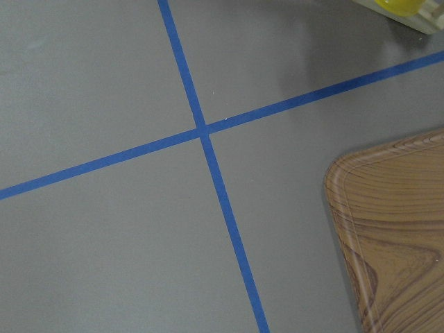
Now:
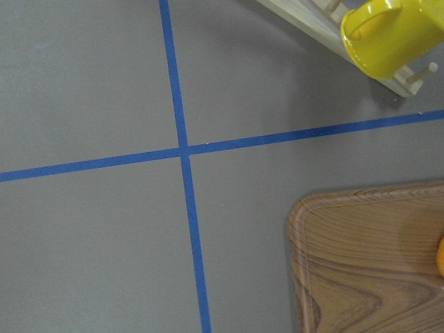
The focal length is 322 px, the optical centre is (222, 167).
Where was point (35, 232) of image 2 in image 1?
[62, 239]
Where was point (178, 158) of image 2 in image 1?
[198, 139]
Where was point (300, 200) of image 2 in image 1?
[335, 162]
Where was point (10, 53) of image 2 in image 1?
[4, 58]
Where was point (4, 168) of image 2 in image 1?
[19, 179]
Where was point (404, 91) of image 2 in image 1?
[429, 27]
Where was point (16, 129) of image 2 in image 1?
[24, 136]
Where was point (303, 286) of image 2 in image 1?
[353, 251]
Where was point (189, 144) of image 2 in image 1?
[206, 123]
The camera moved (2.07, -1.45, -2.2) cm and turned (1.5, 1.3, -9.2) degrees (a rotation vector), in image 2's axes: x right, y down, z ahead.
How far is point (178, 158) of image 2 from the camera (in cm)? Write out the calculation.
Same point in image 1: (198, 139)
Lens distortion: small
Corrected for the turn = (198, 139) rotated by (-1.5, -1.3, 9.2) degrees = (195, 143)
Disparity in x = 195 − 178 = 17 px
Pixels from centre = 195 − 222 = -27 px
Depth = (focal length × move right − pixels from centre × move ahead) ÷ disparity = (322 × 2.07 − (-27) × (-2.2)) ÷ 17 = (666.54 − 59.4) ÷ 17 = 607.14 ÷ 17 = 35.7 cm
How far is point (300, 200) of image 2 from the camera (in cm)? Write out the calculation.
Same point in image 1: (335, 162)
Lens distortion: small
Corrected for the turn = (335, 162) rotated by (-1.5, -1.3, 9.2) degrees = (326, 188)
Disparity in x = 326 − 300 = 26 px
Pixels from centre = 326 − 222 = 104 px
Depth = (focal length × move right − pixels from centre × move ahead) ÷ disparity = (322 × 2.07 − 104 × (-2.2)) ÷ 26 = (666.54 − (-228.8)) ÷ 26 = 895.34 ÷ 26 = 34.4 cm
